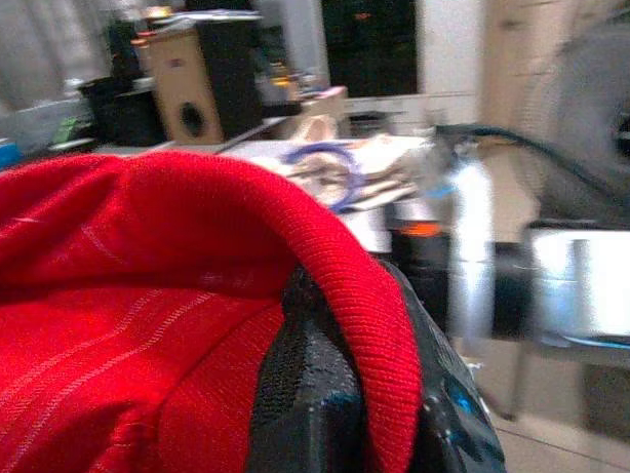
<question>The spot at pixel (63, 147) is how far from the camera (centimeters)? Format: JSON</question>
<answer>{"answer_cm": 133.3}</answer>
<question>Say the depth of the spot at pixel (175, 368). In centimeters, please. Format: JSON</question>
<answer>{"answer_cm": 10.7}</answer>
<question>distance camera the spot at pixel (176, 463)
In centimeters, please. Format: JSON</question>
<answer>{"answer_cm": 9.6}</answer>
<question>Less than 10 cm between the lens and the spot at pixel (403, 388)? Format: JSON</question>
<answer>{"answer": true}</answer>
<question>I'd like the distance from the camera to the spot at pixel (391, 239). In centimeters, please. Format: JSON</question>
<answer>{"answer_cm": 19.5}</answer>
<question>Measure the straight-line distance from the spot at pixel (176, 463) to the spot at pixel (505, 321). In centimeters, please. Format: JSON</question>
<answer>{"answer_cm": 14.1}</answer>
